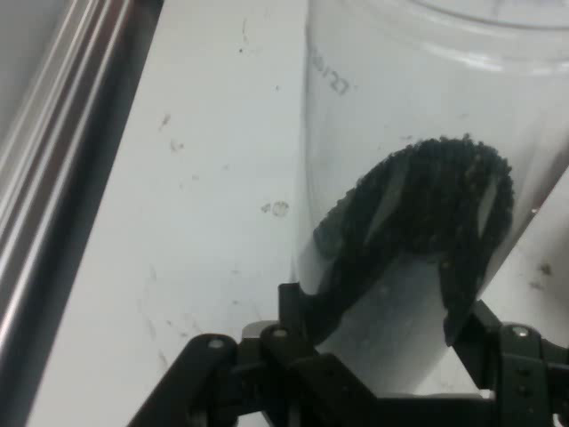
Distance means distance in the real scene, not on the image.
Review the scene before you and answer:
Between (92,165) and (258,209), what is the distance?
35.9 cm

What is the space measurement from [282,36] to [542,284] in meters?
0.318

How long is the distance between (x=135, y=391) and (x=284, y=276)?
0.384 ft

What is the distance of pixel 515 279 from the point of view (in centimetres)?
30.6

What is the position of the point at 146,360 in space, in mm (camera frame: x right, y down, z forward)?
(-89, 95, 349)

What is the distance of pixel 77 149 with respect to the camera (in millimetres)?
644

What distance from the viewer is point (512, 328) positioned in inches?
5.56

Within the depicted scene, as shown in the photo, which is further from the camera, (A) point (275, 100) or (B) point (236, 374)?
(A) point (275, 100)

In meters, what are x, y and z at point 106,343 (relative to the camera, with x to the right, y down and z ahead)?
(-0.121, 0.089, 0.366)

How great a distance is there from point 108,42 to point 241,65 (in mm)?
328

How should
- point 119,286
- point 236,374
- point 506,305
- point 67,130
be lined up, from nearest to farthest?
point 236,374 → point 506,305 → point 119,286 → point 67,130

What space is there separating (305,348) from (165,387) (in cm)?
3.4

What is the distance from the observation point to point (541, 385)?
0.107m

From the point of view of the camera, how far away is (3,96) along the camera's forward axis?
0.612 metres

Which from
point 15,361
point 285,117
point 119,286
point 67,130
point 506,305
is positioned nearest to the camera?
point 506,305

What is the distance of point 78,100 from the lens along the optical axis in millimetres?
659

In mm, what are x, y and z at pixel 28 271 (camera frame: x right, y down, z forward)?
(-258, 59, 547)

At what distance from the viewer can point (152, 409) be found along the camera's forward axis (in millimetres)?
103

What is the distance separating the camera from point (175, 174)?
17.27 inches

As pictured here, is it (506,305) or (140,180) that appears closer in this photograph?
(506,305)

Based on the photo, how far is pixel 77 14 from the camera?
2.323 ft

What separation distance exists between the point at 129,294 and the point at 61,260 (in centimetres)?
26.1
